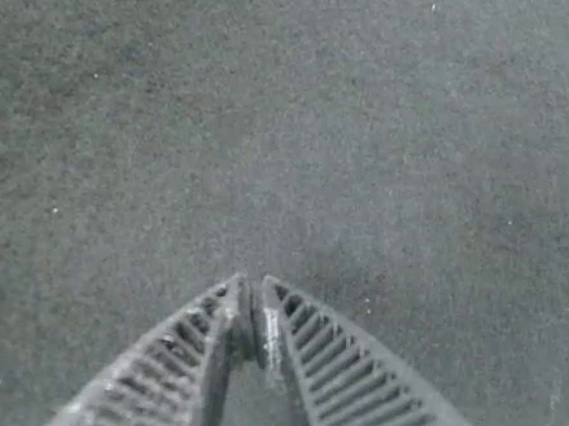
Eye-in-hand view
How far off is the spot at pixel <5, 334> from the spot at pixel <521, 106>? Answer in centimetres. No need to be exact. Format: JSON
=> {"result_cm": 19}
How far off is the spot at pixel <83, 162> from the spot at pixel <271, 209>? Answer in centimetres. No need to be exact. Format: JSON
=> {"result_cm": 6}
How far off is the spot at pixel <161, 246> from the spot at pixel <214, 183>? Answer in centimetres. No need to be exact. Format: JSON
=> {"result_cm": 3}
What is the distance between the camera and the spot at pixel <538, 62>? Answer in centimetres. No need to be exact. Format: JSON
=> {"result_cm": 22}
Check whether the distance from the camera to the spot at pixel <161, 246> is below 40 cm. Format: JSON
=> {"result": true}
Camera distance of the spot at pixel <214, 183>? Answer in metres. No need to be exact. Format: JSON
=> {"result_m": 0.19}
